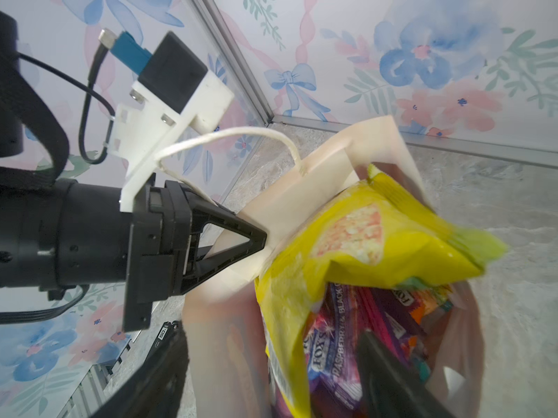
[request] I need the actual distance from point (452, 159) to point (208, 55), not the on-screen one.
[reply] Looks like 52.6 cm.
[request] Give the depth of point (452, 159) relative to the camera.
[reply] Roughly 39.7 cm from the viewpoint.
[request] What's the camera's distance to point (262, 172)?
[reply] Maybe 57.3 cm.
